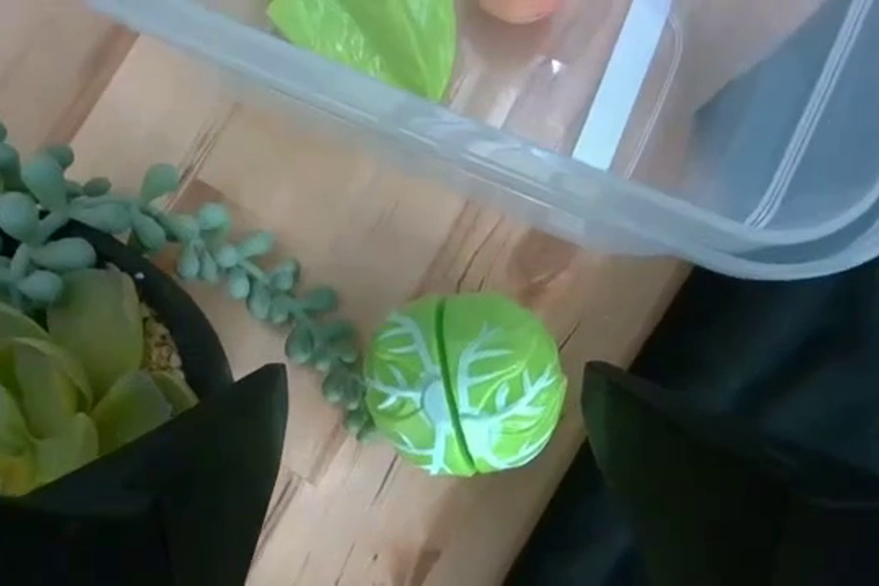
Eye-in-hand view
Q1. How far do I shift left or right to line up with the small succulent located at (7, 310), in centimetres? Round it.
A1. 8 centimetres left, approximately.

